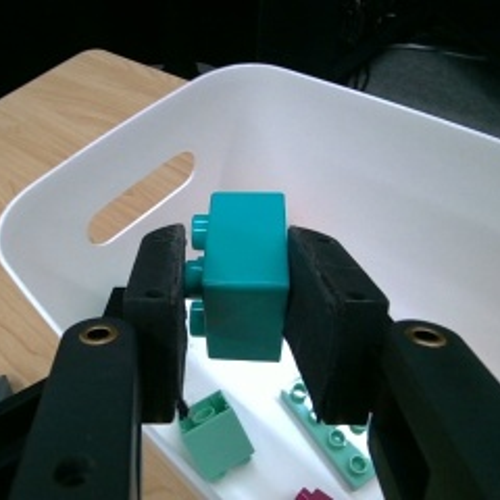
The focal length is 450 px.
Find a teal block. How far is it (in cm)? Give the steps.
Position in the image: (217, 442)
Opposite edges: (196, 405), (229, 467)
Size in the image = √((229 - 196)² + (467 - 405)²) = 70 px
Actual size ≈ 3.8 cm
Distance = focal length · actual size / size in the image = 450 · 3.8 / 70 = 24.4 cm
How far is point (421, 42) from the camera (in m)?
1.692
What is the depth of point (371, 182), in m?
0.249
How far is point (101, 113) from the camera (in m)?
0.514
